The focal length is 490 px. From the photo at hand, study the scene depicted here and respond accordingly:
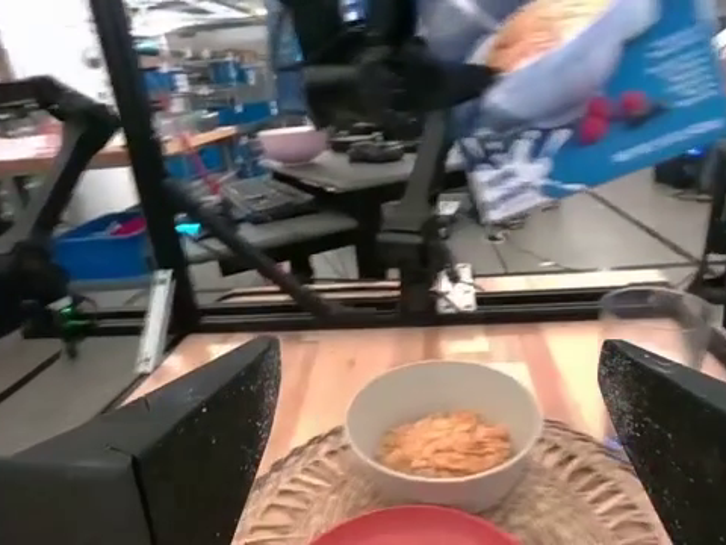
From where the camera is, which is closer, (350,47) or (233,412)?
(233,412)

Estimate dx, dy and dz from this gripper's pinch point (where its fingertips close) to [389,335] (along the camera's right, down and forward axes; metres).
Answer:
(0.023, 0.077, 0.640)

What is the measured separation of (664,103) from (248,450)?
40.5 cm

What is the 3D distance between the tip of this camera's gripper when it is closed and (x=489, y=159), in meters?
0.34

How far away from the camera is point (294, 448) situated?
0.51 m

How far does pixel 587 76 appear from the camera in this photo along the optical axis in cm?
37.5

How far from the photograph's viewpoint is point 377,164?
1.41 metres

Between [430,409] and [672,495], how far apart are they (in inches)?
17.26

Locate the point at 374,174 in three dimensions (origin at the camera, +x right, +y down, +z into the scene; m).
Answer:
(0.031, -0.253, 1.280)

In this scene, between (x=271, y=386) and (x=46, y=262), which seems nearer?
(x=271, y=386)

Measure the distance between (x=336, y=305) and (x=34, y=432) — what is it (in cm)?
213.3

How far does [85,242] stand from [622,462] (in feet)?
9.62

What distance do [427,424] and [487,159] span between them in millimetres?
258

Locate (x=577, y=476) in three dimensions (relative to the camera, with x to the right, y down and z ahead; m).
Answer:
(0.196, 0.186, 0.434)

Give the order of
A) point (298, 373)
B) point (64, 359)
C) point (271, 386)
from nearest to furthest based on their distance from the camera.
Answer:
1. point (271, 386)
2. point (298, 373)
3. point (64, 359)

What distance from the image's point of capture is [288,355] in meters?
0.73

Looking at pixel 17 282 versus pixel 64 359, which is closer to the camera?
pixel 17 282

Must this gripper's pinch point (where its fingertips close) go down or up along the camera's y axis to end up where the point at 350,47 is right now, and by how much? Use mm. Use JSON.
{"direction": "up", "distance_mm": 238}

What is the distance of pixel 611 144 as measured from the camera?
0.38 meters

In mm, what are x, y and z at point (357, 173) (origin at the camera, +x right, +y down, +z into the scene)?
(-12, -266, 1325)

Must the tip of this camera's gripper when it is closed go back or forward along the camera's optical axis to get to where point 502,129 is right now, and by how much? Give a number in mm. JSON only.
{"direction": "forward", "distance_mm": 303}

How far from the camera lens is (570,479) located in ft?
1.42

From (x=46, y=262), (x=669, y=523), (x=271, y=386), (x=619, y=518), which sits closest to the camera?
(x=669, y=523)

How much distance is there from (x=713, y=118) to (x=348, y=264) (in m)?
0.91

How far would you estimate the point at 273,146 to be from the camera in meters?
1.54

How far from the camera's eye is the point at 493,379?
48.7 cm

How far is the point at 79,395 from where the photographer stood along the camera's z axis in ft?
8.27
